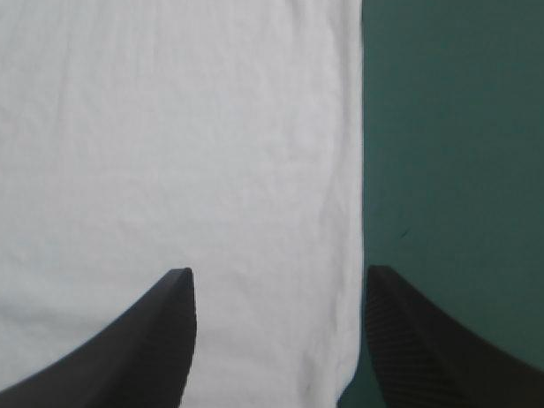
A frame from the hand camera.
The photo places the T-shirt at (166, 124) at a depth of thirty-eight centimetres.
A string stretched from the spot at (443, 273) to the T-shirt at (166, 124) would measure twenty-six centimetres.
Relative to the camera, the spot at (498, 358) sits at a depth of eight centimetres.
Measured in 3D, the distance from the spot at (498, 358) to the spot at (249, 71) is thirty-four centimetres.
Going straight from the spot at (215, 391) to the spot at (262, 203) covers fourteen centimetres.
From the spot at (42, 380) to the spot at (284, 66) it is thirty-four centimetres.
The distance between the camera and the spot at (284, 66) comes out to thirty-seven centimetres.
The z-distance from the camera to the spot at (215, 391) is thirty-three centimetres.
